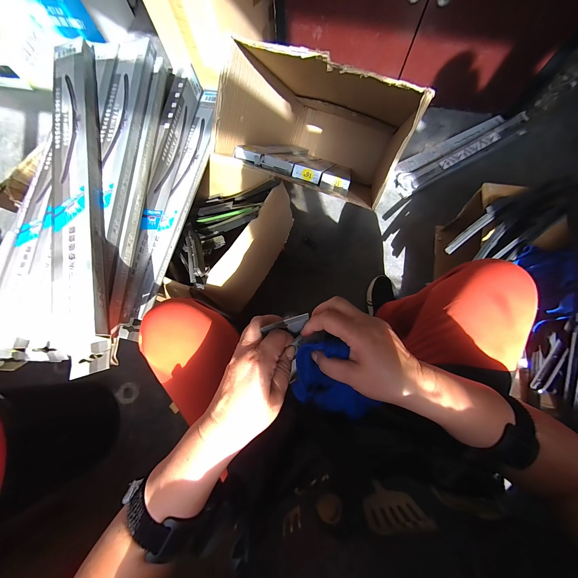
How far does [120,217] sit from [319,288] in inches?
22.01

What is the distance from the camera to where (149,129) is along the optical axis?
0.431 meters

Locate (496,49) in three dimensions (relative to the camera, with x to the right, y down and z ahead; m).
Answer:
(0.678, -0.780, 0.793)

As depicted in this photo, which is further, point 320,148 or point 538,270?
point 320,148

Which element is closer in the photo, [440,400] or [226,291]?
[440,400]

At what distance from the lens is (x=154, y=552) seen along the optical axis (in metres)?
0.198

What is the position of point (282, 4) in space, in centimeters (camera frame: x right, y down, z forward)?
(-2.3, -93.4, 80.0)

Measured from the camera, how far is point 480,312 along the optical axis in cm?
34.8

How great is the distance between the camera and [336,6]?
789 millimetres

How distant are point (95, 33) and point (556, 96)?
1917mm

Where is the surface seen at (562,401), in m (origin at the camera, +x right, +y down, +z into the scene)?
(0.514, 0.211, 0.458)

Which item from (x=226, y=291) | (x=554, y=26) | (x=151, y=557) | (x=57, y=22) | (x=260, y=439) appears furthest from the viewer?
(x=57, y=22)

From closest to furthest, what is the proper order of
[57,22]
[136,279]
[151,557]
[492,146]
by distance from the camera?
[151,557], [136,279], [492,146], [57,22]

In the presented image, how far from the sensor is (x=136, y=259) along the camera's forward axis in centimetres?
42.4

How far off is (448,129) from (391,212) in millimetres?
466

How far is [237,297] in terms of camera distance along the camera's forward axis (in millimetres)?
540

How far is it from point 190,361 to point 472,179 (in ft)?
3.906

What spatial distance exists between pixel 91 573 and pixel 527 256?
85.0 cm

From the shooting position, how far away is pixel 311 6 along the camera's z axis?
796 millimetres

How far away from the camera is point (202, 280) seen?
17.11 inches

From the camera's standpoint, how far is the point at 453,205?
0.958 metres

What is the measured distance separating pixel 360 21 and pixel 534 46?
55.4cm

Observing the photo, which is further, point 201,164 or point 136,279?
point 201,164
